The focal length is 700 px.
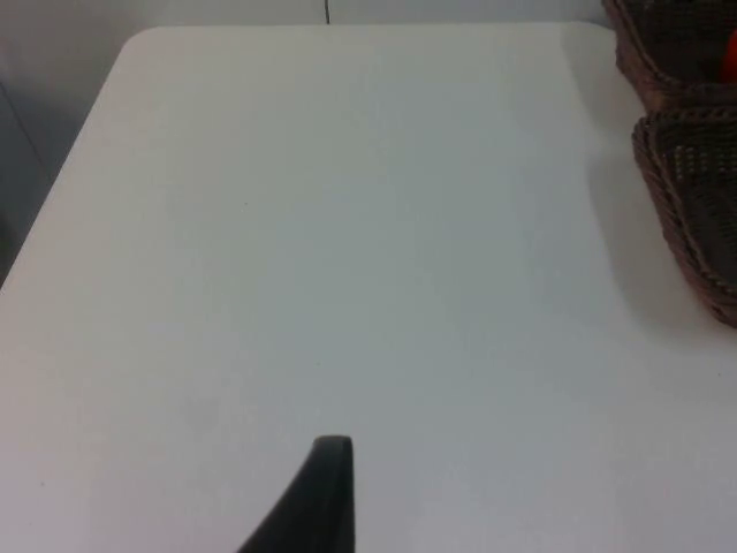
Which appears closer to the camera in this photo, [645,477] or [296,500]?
[296,500]

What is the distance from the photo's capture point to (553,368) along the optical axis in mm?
469

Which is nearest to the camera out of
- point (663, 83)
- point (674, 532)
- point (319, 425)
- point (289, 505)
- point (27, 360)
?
point (289, 505)

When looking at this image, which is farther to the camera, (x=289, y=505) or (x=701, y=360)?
(x=701, y=360)

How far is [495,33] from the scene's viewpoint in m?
0.733

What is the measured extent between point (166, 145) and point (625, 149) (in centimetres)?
40.2

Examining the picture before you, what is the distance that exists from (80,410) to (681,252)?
15.58 inches

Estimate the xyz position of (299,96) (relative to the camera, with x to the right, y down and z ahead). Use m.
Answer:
(-0.070, -0.185, 0.678)

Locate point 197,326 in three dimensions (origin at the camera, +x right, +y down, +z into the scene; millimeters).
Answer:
(-125, 26, 502)

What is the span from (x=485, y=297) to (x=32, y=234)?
0.361 metres

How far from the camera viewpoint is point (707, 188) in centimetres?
54.9

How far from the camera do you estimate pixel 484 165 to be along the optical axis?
1.980ft

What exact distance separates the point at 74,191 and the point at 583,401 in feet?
1.445

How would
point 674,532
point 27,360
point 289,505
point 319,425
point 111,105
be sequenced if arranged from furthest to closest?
point 111,105 → point 27,360 → point 319,425 → point 674,532 → point 289,505

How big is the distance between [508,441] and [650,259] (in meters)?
0.191

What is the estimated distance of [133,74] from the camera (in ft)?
2.337

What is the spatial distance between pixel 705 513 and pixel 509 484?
0.109 m

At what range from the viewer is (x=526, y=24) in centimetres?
74.2

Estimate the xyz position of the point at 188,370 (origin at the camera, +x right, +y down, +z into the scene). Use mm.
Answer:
(-125, 54, 478)

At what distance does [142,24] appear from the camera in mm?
755

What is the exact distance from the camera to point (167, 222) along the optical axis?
0.571 meters

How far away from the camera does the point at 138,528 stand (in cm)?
40.9

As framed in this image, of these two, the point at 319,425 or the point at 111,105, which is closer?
the point at 319,425
